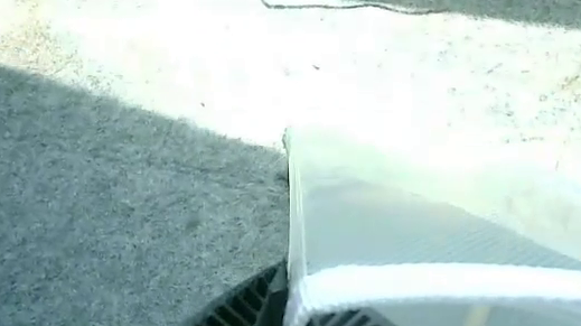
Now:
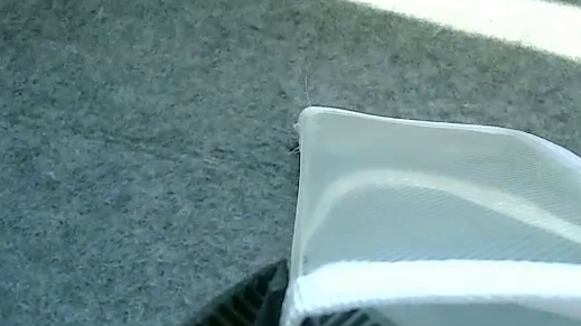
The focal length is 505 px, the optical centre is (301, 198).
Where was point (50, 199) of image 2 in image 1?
[121, 229]
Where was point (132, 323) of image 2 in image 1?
out of view
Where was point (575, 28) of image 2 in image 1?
out of view
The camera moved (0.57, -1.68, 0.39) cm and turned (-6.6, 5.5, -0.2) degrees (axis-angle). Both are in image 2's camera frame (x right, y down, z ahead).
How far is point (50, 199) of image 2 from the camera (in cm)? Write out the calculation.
Match in image 1: (121, 229)
Lens distortion: small
Without the rotation = (121, 229) rotated by (6.6, -5.5, 0.2) degrees = (64, 170)
Shift in y = 170 - 199 = -29 px
Pixels from centre = 170 - 198 = -28 px
Depth = (focal length * move down - pixels from centre * move ahead) / shift = (505 * (-1.68) - (-28) * 0.39) / (-29) = (-848.4 - (-10.92)) / (-29) = -837.48 / (-29) = 28.9 cm
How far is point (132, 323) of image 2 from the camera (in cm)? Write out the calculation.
Match in image 1: out of view, so can't triangulate
Estimated depth ~ 26.4 cm
